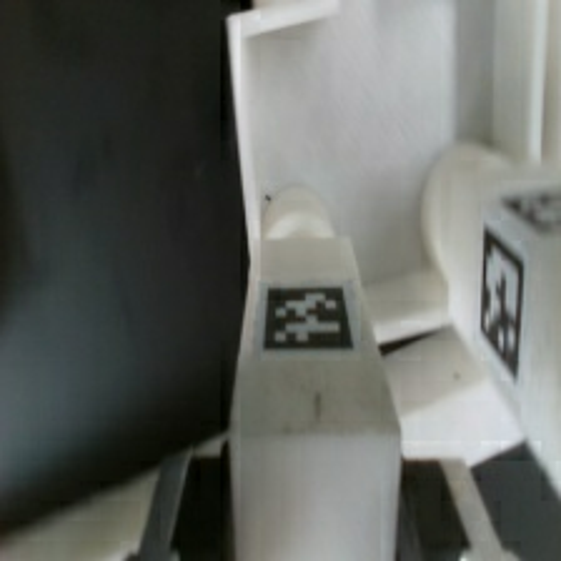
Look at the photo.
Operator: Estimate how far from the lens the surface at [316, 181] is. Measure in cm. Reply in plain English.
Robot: The camera is 15.7 cm from the surface at [316, 181].
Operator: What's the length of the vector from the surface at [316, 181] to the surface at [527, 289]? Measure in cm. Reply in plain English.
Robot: Close to 8.1 cm.
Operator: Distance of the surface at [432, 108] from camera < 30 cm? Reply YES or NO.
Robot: YES
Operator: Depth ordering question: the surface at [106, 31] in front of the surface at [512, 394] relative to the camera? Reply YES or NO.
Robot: NO
